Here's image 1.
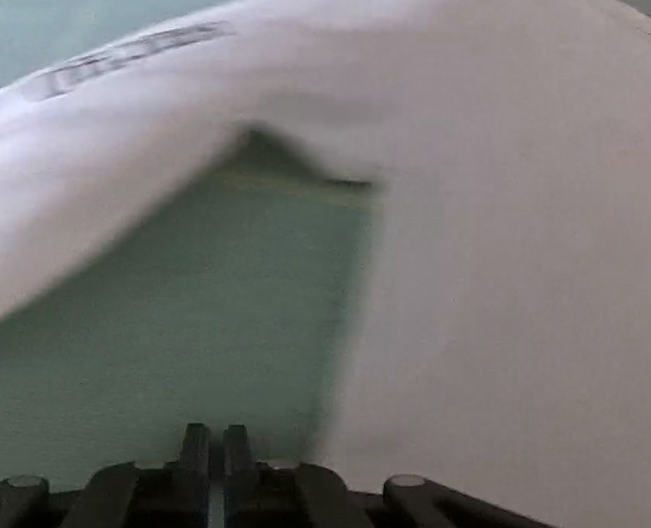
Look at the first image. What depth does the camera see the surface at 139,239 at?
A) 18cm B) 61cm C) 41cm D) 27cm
A

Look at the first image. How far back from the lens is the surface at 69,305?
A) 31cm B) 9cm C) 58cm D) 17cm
D

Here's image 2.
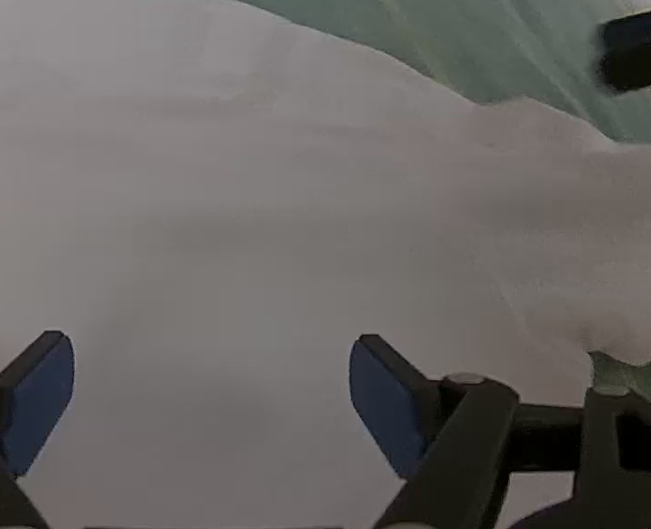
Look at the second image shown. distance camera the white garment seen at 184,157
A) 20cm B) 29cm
A

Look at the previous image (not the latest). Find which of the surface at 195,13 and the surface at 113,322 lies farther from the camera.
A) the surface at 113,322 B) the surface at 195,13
B

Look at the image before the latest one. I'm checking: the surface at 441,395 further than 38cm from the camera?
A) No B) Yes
A

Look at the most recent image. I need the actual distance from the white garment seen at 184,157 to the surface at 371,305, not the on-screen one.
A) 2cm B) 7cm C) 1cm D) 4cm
B

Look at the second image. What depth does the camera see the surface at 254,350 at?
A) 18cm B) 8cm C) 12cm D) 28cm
A

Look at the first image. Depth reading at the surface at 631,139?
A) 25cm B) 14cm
A

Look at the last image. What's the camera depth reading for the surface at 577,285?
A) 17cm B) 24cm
B

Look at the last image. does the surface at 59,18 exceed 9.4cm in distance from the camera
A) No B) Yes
B

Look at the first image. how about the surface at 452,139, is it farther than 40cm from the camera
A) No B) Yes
A

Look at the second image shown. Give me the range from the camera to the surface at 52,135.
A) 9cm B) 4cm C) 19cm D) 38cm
C

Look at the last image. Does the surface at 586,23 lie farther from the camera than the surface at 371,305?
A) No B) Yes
B

